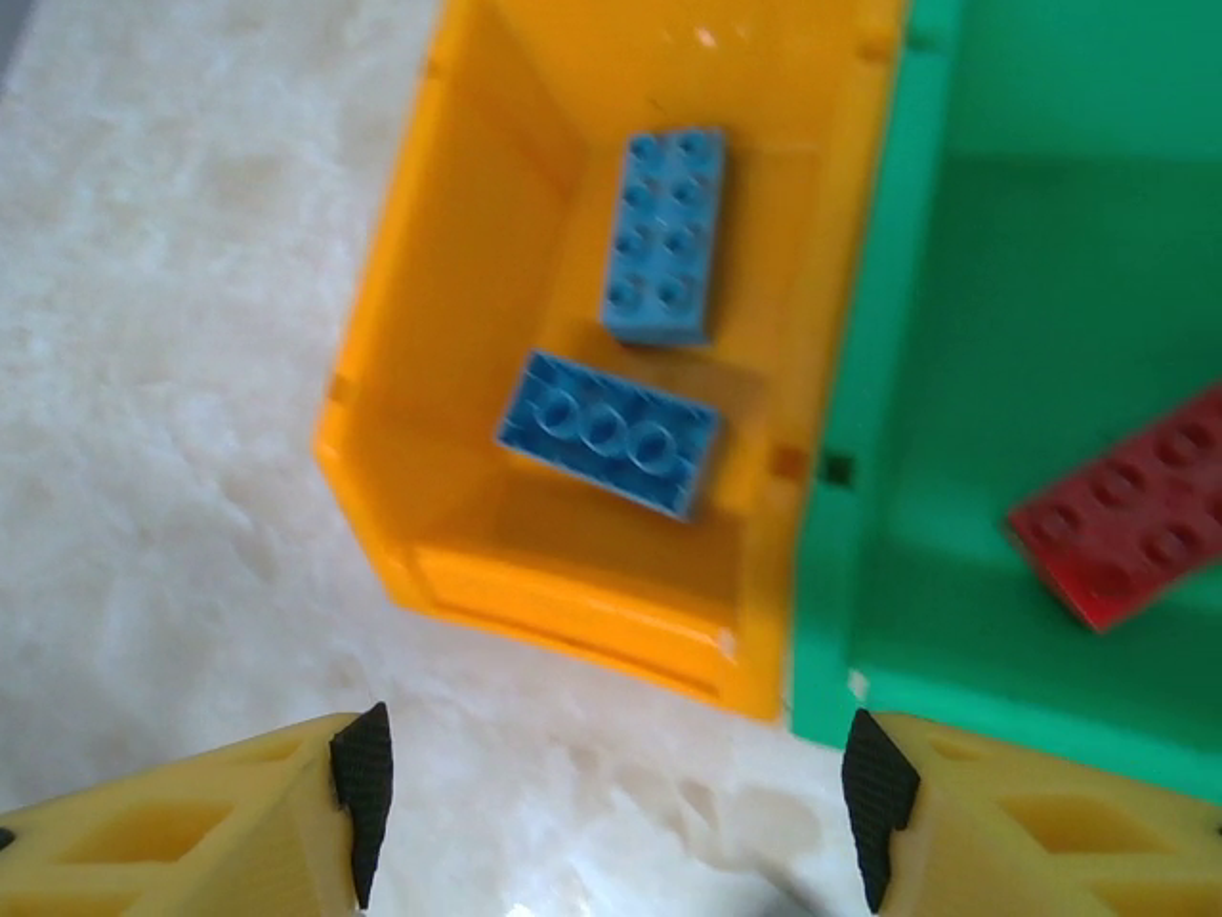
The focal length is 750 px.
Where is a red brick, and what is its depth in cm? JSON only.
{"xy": [1127, 518], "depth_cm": 16.8}
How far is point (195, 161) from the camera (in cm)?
35.0
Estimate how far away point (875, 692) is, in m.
0.16
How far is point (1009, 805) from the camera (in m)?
0.07
